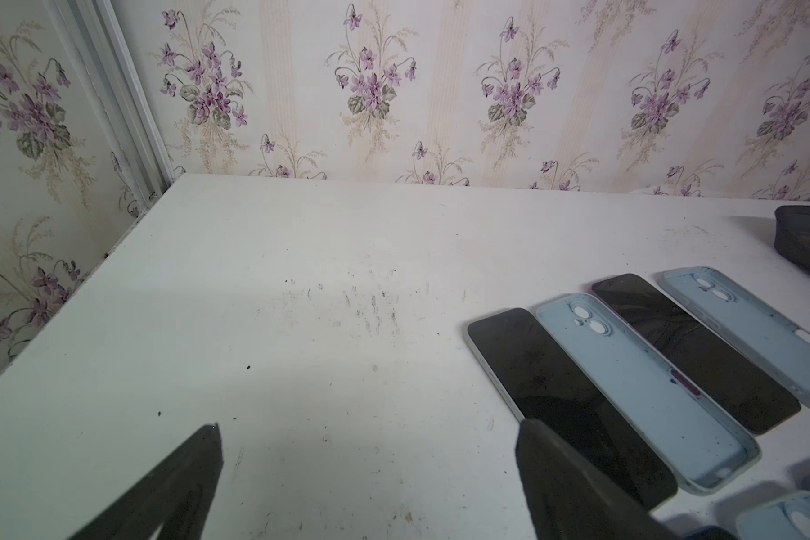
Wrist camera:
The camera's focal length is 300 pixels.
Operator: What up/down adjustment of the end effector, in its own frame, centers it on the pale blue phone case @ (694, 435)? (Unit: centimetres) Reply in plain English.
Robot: It's 11.2 centimetres down.
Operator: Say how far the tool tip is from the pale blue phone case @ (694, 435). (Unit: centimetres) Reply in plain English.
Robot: About 27.2 centimetres.
